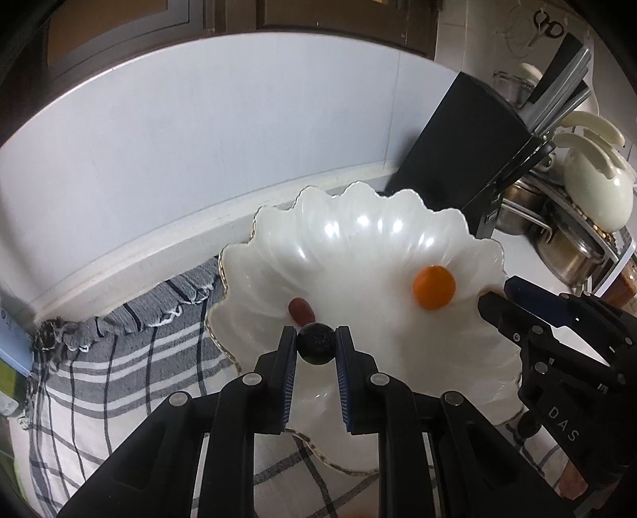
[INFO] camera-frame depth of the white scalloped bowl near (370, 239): 27.8 centimeters
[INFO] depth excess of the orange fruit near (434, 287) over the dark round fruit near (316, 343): 10.0 centimeters
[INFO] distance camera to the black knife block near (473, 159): 20.7 centimeters
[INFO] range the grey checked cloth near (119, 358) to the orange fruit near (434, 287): 33.3 centimeters
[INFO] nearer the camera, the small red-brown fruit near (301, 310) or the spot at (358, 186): the small red-brown fruit near (301, 310)
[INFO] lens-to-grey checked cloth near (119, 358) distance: 18.5 centimeters
